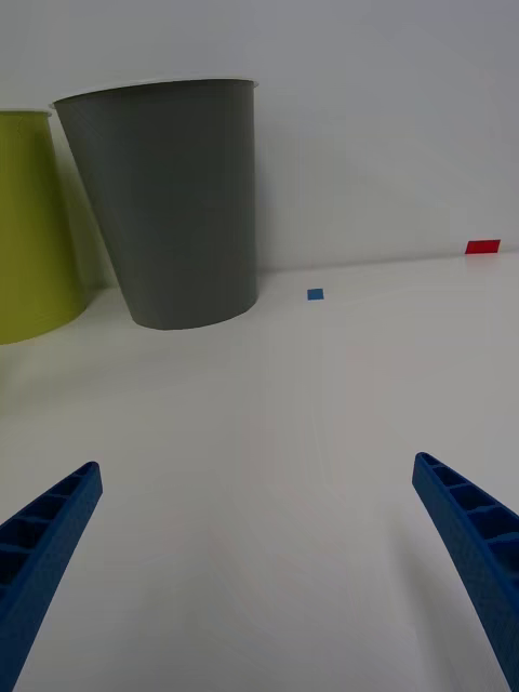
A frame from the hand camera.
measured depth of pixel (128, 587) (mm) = 196
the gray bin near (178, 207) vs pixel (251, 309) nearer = gray bin near (178, 207)
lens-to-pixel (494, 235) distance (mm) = 583
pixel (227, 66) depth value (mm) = 493
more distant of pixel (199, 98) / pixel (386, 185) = pixel (386, 185)
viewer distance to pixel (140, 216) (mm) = 401
